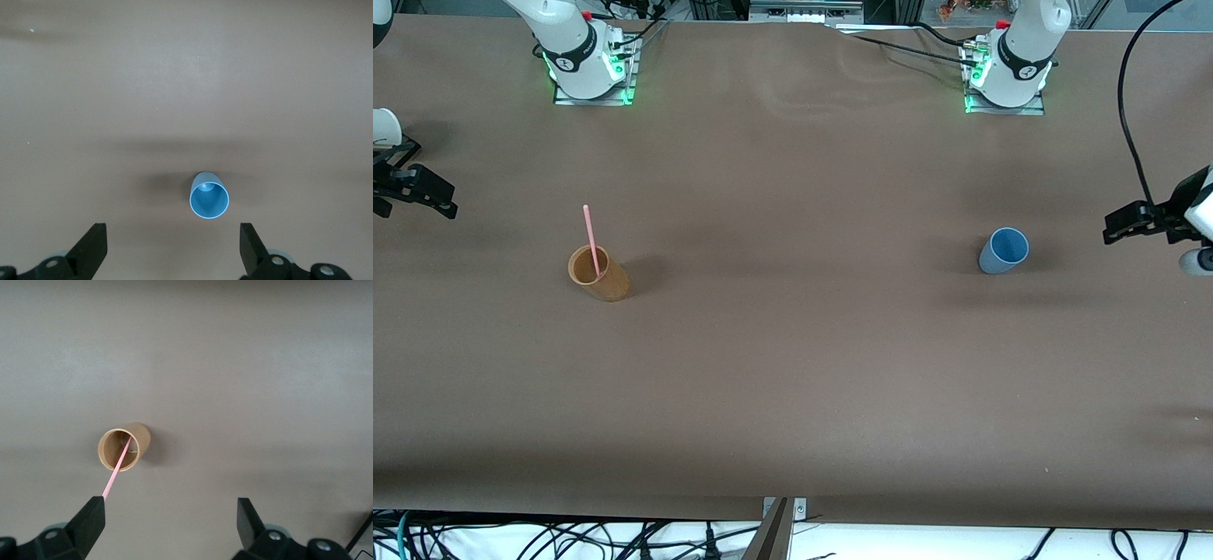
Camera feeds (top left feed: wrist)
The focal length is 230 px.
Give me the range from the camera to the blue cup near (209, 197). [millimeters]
Depth: 532 millimeters.

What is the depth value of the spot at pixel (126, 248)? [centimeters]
About 58.7 centimeters from the camera.

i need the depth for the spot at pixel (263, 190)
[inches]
It's roughly 22.0 inches from the lens.

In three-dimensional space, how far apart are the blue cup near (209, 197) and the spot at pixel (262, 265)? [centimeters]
Estimated: 43.7 centimeters.

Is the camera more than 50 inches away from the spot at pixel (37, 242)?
No.

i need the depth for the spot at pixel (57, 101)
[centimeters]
Its depth is about 50.3 centimeters.

